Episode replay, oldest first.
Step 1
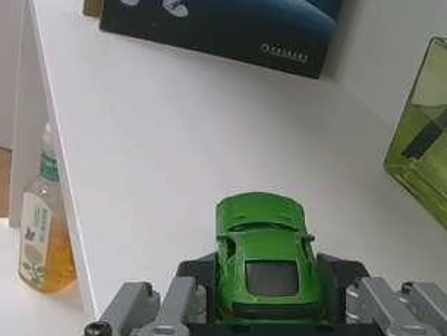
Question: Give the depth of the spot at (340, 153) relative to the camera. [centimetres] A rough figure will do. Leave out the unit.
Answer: 37

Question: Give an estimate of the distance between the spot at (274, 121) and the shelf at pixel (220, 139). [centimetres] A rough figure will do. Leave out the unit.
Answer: 6

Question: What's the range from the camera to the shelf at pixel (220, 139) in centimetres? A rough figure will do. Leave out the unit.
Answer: 35

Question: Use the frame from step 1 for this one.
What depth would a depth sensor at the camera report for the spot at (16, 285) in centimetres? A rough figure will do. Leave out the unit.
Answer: 68

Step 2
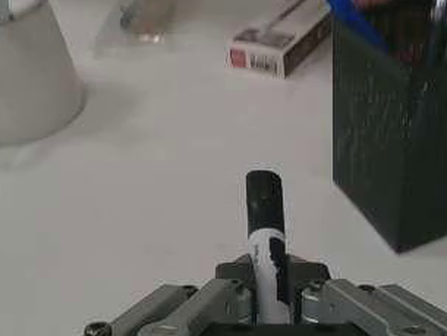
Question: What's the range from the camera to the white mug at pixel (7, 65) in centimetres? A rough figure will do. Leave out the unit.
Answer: 39

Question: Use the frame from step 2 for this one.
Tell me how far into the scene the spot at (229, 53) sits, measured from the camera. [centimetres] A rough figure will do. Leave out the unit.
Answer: 48

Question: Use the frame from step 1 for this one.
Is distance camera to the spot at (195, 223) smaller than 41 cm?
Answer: Yes.

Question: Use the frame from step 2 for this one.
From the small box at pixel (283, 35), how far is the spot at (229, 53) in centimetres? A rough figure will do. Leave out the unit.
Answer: 5

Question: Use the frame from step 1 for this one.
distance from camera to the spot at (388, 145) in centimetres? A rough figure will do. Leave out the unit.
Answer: 36

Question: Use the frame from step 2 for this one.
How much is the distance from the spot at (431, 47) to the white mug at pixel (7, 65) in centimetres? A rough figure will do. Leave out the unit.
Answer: 28

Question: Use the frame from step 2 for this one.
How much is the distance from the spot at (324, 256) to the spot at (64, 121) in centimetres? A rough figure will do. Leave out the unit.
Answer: 24

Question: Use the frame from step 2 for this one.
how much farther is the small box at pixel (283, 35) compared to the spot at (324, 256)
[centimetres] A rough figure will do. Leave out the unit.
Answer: 16

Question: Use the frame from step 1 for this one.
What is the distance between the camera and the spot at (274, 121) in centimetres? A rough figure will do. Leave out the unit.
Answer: 39

